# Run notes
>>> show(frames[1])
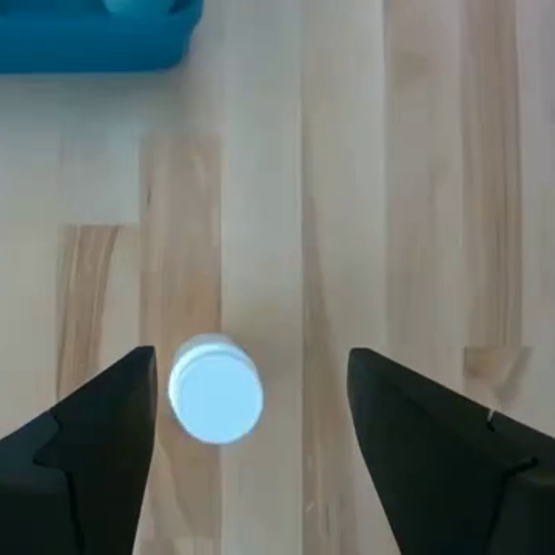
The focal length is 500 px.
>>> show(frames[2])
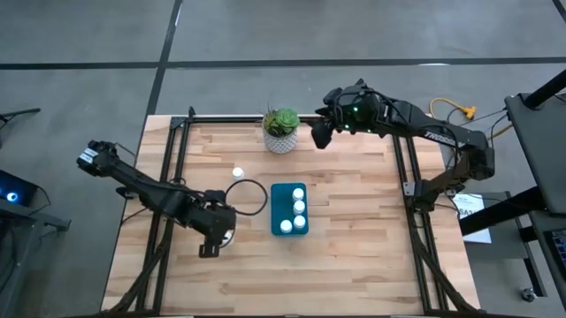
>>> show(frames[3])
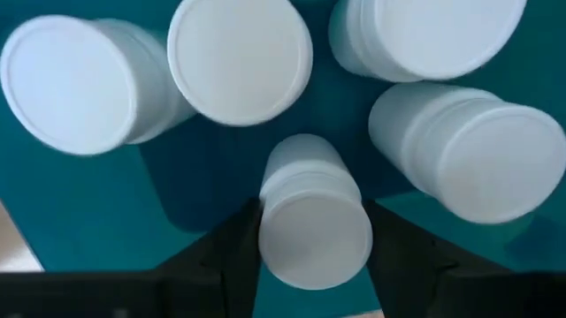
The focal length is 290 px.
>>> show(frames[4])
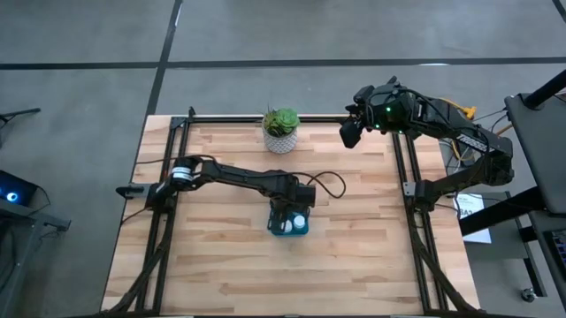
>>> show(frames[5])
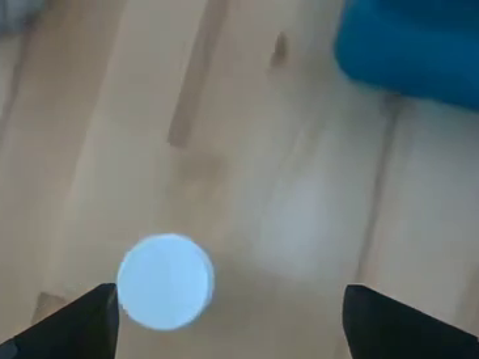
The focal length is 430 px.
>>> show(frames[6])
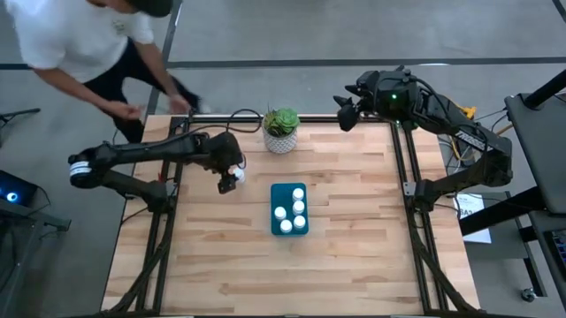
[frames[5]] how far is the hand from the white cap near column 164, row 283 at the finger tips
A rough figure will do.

6 cm

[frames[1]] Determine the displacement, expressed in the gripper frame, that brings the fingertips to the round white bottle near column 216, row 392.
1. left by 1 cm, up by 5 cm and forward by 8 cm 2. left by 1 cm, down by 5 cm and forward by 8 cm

2. left by 1 cm, down by 5 cm and forward by 8 cm

